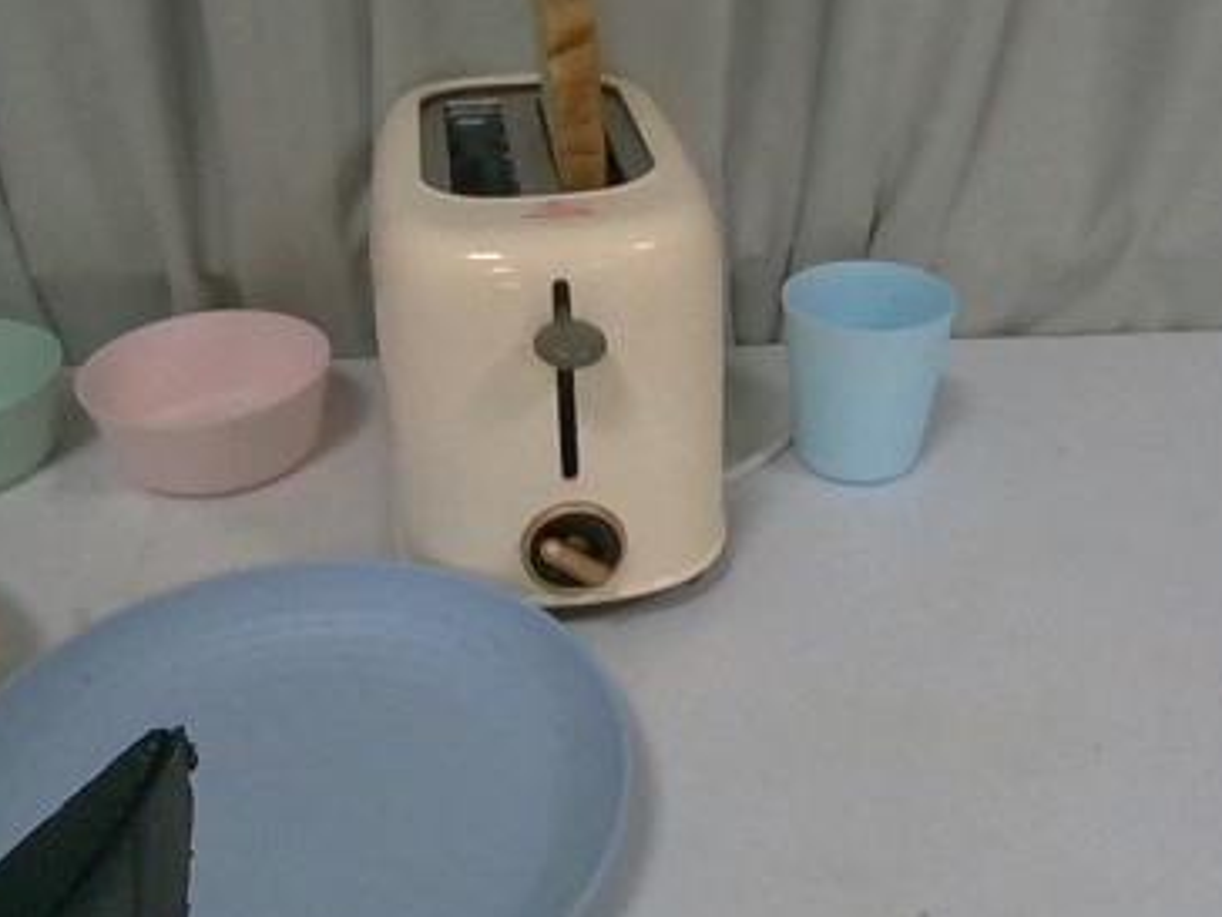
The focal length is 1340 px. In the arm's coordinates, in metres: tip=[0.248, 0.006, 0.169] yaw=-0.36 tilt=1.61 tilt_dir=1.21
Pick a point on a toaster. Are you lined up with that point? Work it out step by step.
Toaster: at (548, 320)
Spot straight below the gripper: below the picture
Offset right in the picture ≈ -0.022 m
Offset up in the picture ≈ 0.351 m
Picture right, in the arm's axes = (cos(yaw), sin(yaw)) = (cos(-0.36), sin(-0.36)) = (0.936, -0.352)
Picture up, in the arm's axes = (-sin(yaw), cos(yaw)) = (0.352, 0.936)
Move = offset right · picture right + offset up · picture up = -0.022 · (0.936, -0.352) + 0.351 · (0.352, 0.936) = (0.103, 0.336) m
Goal = tip + move = (0.248, 0.006) + (0.103, 0.336) = (0.351, 0.342) m
Length of the move = √(0.103² + 0.336²) = 0.351 m
Lined up (within 0.02 m)? 0.351 ≥ 0.02, so no
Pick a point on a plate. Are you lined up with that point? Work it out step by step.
Plate: at (414, 774)
Spot straight below the gripper: below the picture
Offset right in the picture ≈ -0.072 m
Offset up in the picture ≈ 0.273 m
Picture right, in the arm's axes = (cos(yaw), sin(yaw)) = (cos(-0.36), sin(-0.36)) = (0.936, -0.352)
Picture up, in the arm's axes = (-sin(yaw), cos(yaw)) = (0.352, 0.936)
Move = offset right · picture right + offset up · picture up = -0.072 · (0.936, -0.352) + 0.273 · (0.352, 0.936) = (0.029, 0.281) m
Goal = tip + move = (0.248, 0.006) + (0.029, 0.281) = (0.277, 0.287) m
Length of the move = √(0.029² + 0.281²) = 0.282 m
Lined up (within 0.02 m)? 0.282 ≥ 0.02, so no
